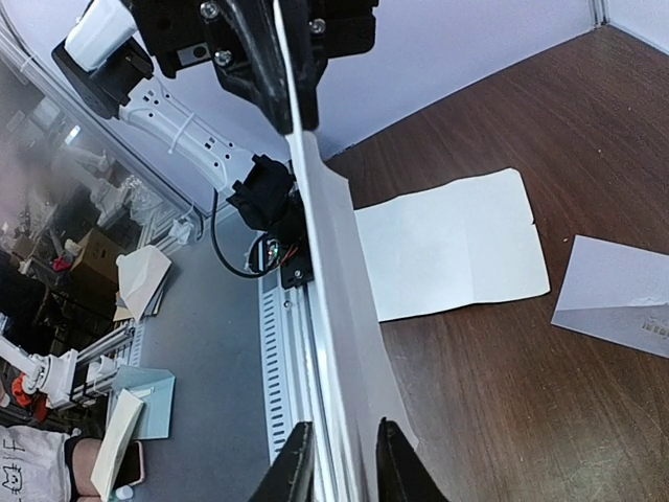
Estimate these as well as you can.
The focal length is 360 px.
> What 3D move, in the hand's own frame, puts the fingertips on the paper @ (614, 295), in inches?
right 10.9 inches, down 2.8 inches, forward 7.1 inches
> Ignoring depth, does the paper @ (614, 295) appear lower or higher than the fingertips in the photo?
higher
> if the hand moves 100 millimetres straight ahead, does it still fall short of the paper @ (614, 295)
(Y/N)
Y
